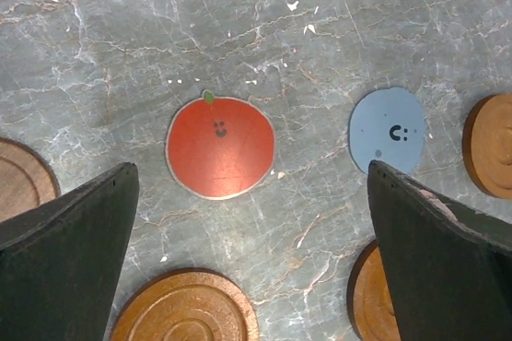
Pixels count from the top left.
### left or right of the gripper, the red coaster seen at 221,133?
Left

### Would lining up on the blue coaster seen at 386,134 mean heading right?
Yep

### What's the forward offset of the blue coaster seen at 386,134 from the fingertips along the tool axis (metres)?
0.141 m

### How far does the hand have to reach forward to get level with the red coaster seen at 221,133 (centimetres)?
11.0 cm

